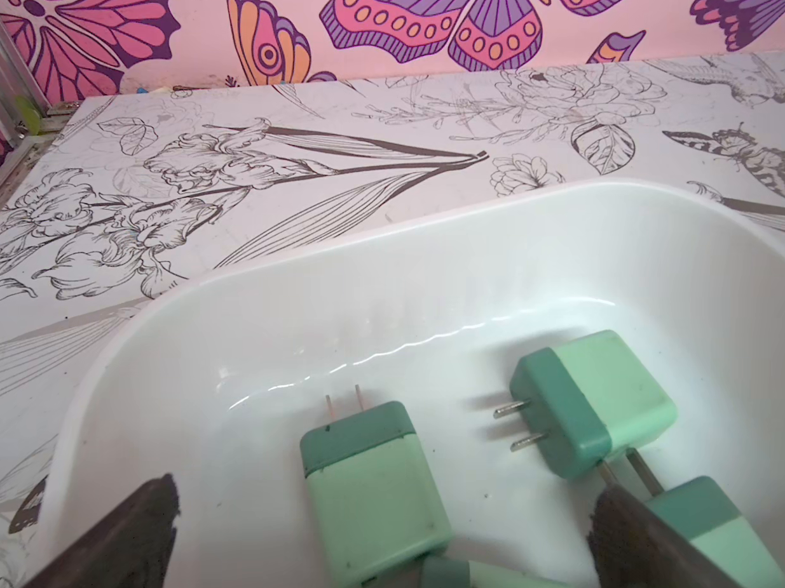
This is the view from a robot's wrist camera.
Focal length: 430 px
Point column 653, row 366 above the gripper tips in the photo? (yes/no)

Yes.

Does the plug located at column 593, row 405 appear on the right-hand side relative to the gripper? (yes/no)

yes

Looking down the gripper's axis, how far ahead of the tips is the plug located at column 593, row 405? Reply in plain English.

The fingertips would come level with the plug located at column 593, row 405 after a forward move of 0.057 m.

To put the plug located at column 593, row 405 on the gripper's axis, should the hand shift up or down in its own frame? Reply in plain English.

For pointing at the plug located at column 593, row 405, the required vertical shift in the end effector's frame is down.

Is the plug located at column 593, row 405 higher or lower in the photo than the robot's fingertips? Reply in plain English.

The plug located at column 593, row 405 is higher in the photo.

